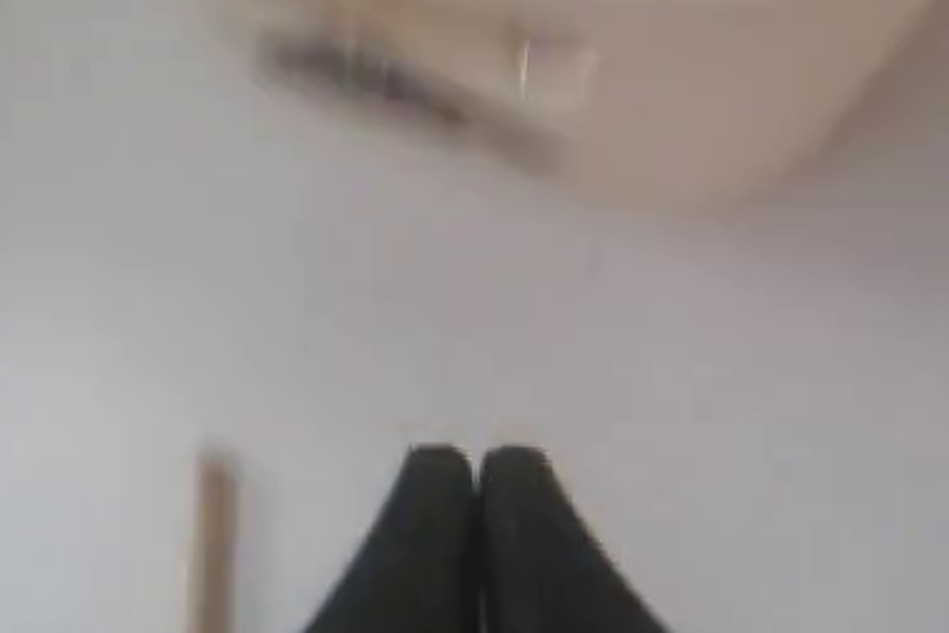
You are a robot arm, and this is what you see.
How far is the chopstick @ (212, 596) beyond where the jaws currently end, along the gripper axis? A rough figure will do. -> 13 centimeters
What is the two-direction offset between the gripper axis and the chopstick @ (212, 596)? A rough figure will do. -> left by 5 centimeters, down by 9 centimeters
